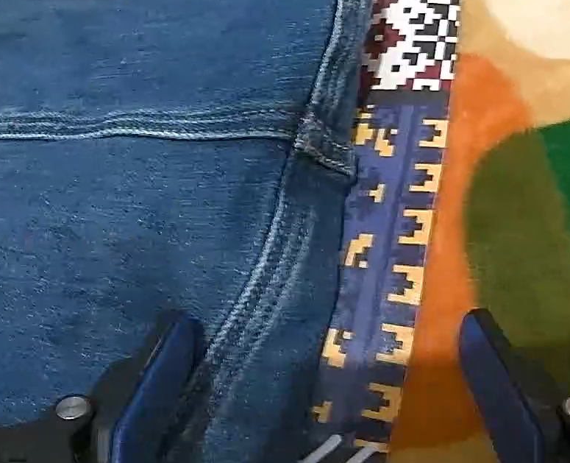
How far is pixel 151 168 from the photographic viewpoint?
14.6 centimetres

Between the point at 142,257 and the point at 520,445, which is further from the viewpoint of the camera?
the point at 142,257

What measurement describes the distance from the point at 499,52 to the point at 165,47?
0.140 m

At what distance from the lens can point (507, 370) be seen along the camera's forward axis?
8.5 cm

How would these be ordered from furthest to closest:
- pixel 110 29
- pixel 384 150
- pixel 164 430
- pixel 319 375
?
pixel 110 29, pixel 384 150, pixel 319 375, pixel 164 430

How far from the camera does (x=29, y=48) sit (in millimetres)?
193

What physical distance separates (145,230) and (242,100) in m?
0.054

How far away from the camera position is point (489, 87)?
15.2cm

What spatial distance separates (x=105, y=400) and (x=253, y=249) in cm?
6.4

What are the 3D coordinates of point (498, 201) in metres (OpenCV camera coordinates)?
(0.070, -0.009, 0.137)

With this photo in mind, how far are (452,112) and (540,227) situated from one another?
2.09 inches

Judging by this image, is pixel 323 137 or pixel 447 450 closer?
pixel 447 450

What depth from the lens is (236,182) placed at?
0.452ft

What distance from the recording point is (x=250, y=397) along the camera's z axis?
11.2 cm

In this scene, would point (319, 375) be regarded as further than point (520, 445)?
Yes

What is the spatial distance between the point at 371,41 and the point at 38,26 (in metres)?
0.173

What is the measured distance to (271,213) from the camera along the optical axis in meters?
0.134

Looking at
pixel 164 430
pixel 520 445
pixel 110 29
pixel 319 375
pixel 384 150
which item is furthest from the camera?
pixel 110 29

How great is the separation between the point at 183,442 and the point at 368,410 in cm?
5.1

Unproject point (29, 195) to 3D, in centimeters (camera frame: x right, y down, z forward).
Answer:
(-9.7, -1.2, 15.1)

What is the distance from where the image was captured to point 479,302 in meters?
0.127

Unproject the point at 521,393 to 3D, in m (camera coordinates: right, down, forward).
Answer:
(0.046, 0.033, 0.077)

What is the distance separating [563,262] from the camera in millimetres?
123
